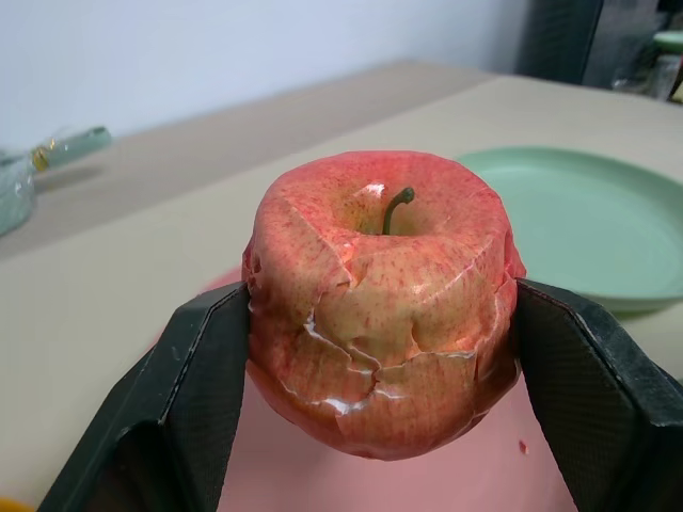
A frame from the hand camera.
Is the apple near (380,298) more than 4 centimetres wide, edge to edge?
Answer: Yes.
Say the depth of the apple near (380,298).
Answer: 7.5 centimetres.
